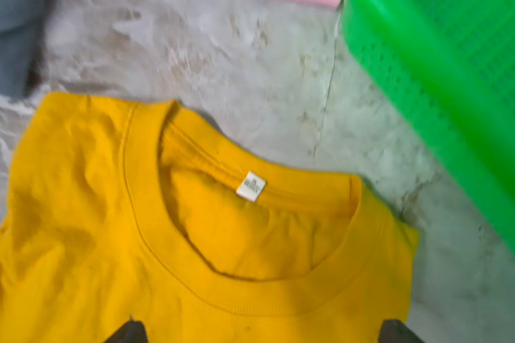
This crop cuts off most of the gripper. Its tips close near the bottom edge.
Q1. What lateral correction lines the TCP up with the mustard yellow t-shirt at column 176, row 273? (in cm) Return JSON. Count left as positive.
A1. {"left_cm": 6.0}

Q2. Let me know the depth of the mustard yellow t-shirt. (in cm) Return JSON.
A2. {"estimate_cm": 18.1}

